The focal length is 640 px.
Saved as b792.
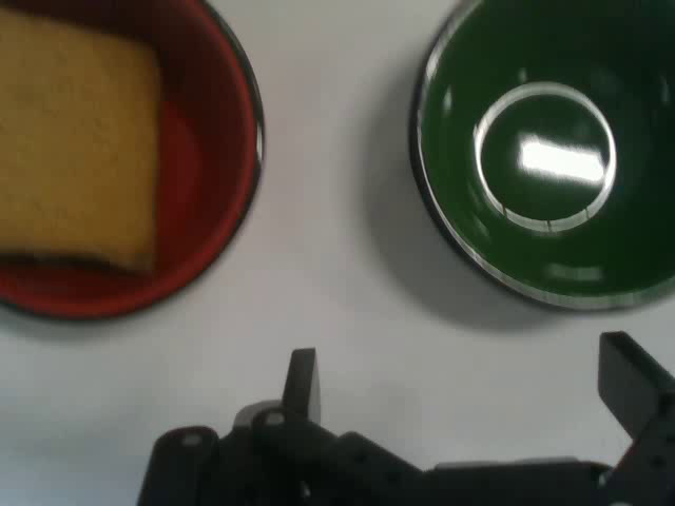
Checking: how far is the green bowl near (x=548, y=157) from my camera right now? 327 mm.
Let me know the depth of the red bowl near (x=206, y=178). 315 mm.
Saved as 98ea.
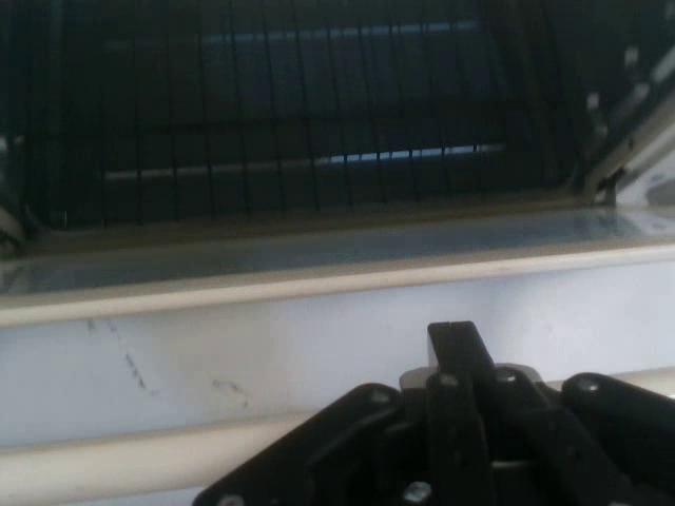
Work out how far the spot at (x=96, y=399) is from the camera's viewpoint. 413 mm.
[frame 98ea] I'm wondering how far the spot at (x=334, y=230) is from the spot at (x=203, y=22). 190 mm.
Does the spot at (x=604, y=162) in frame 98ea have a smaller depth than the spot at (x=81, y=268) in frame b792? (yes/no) No.
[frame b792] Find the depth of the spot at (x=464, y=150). 317 mm.
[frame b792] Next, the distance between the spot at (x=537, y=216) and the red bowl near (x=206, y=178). 167 mm.
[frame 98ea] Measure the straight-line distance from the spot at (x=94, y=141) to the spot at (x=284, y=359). 203 mm.
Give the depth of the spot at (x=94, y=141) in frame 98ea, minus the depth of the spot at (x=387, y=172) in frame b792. 128 mm.
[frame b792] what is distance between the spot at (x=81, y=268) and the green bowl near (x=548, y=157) 236 mm.
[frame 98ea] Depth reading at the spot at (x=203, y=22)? 483 mm.
